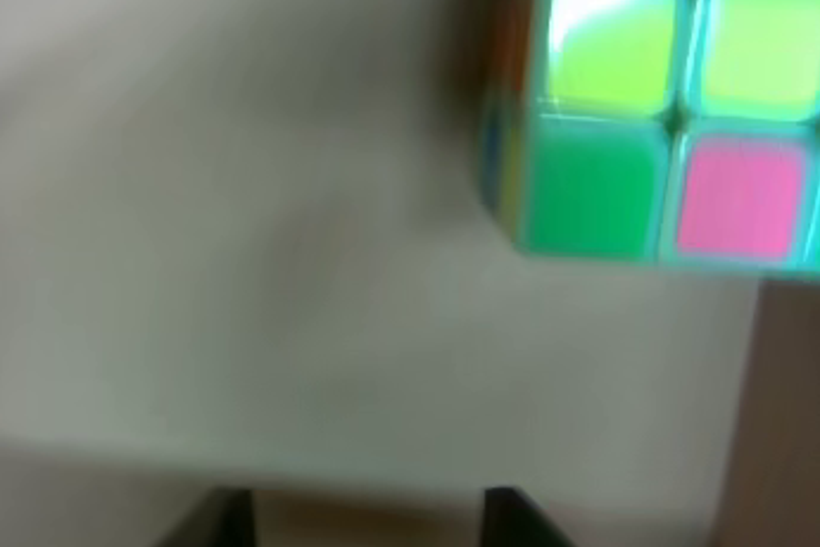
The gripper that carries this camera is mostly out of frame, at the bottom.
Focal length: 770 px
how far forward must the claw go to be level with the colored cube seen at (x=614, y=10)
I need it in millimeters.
27 millimetres
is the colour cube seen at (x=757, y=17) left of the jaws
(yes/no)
no
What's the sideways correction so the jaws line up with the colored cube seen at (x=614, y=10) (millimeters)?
right by 32 millimetres
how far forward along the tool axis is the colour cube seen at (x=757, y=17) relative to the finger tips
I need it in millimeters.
26 millimetres
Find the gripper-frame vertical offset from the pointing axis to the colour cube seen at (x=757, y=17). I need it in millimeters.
up by 58 millimetres
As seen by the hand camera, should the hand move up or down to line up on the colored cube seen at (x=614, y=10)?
up
